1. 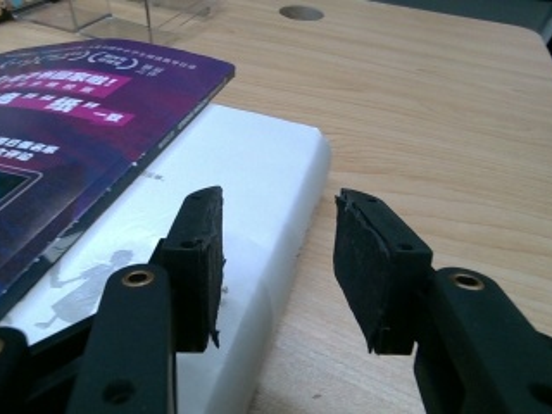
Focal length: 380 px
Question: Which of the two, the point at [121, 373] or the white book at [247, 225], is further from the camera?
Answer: The white book at [247, 225]

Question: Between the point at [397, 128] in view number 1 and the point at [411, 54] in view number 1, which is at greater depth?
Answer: The point at [411, 54] in view number 1

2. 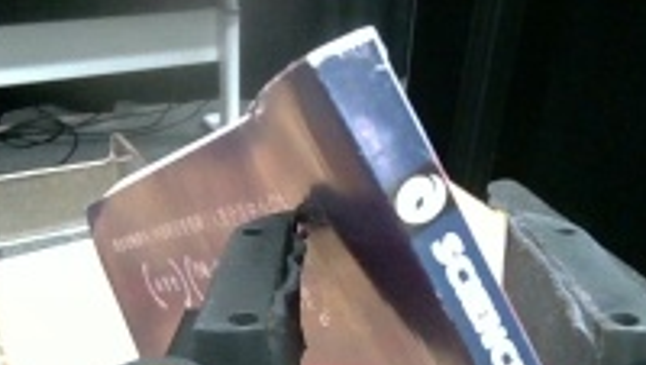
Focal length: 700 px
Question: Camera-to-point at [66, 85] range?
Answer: 216.6 centimeters

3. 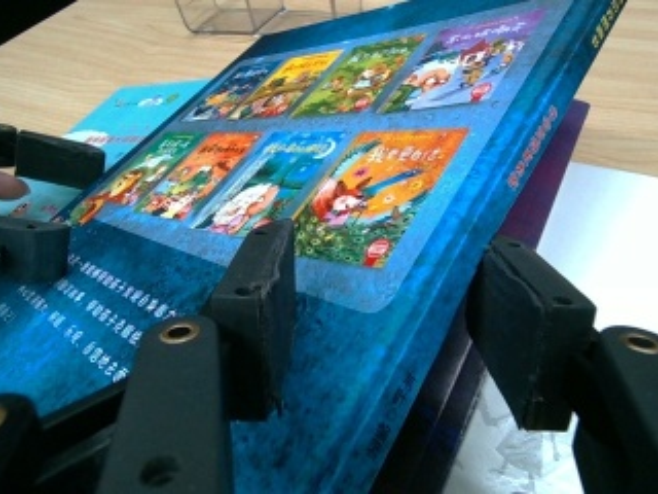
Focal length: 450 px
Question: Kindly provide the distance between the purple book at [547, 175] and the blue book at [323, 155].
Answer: 9.0 centimeters

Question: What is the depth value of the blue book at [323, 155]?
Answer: 15.4 centimeters

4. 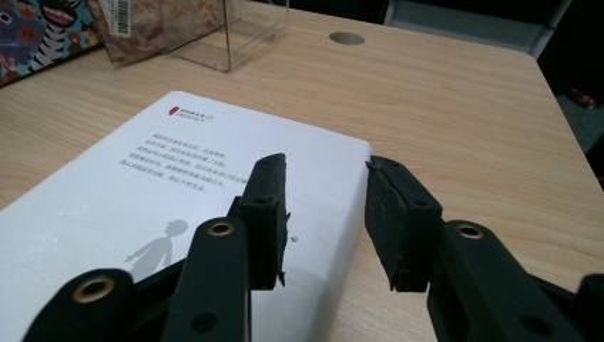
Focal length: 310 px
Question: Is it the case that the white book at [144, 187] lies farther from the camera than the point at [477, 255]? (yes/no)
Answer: Yes

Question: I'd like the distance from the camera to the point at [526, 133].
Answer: 28.3 centimeters

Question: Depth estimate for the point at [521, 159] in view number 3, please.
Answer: 10.0 centimeters

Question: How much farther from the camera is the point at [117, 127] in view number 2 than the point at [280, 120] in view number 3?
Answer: 195.0 centimeters

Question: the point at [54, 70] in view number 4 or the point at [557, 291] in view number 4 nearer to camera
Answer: The point at [557, 291] in view number 4

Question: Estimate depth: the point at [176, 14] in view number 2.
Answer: 194.7 centimeters

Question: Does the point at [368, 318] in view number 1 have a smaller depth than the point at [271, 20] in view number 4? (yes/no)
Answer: Yes

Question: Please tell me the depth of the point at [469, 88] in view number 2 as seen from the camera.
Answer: 155.0 centimeters

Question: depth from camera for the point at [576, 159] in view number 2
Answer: 153.3 centimeters

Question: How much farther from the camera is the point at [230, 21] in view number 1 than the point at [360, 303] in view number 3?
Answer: 29.1 centimeters

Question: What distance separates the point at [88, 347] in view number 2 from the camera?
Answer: 42.9 centimeters

